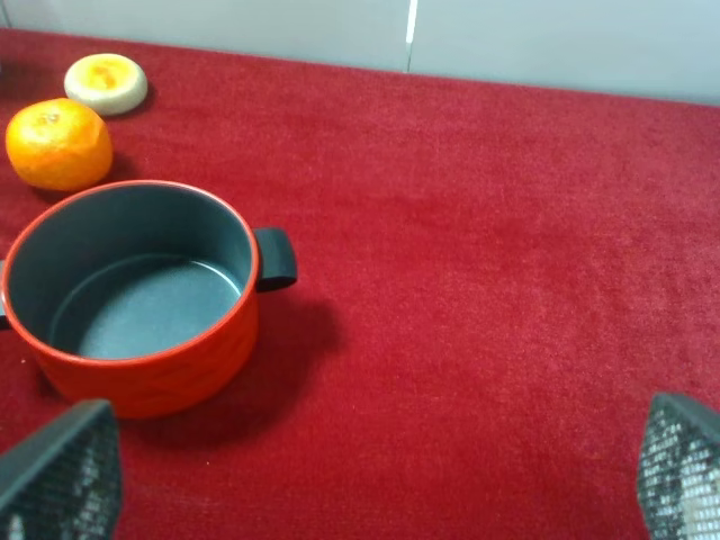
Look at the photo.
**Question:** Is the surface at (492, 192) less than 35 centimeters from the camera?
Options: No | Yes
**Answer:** No

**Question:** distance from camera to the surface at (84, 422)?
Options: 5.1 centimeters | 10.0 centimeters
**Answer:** 10.0 centimeters

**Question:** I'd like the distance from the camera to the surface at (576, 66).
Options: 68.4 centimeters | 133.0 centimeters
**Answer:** 68.4 centimeters

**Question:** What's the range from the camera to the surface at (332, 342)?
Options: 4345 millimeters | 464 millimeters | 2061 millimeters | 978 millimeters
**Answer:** 464 millimeters

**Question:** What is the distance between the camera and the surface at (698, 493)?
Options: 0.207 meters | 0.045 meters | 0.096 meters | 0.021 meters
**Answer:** 0.096 meters

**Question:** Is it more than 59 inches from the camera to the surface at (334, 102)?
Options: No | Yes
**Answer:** No

